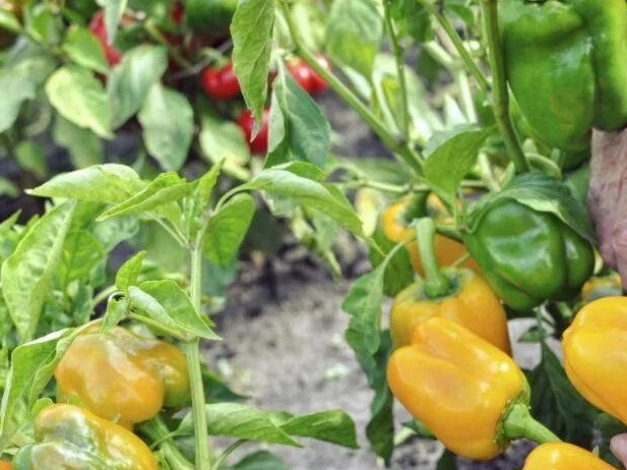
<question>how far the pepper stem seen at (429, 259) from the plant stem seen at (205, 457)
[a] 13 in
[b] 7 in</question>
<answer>[b] 7 in</answer>
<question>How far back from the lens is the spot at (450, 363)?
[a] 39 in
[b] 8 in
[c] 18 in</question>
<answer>[a] 39 in</answer>
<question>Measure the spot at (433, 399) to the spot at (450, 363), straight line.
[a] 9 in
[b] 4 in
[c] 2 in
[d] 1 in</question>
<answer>[d] 1 in</answer>
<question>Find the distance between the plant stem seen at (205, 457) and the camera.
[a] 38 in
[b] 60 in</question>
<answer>[a] 38 in</answer>
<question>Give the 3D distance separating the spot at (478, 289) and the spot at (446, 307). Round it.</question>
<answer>1 in.</answer>
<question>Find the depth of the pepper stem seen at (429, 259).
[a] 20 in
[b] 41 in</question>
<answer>[b] 41 in</answer>
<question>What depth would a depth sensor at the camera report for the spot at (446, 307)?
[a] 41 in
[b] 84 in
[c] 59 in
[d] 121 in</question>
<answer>[a] 41 in</answer>
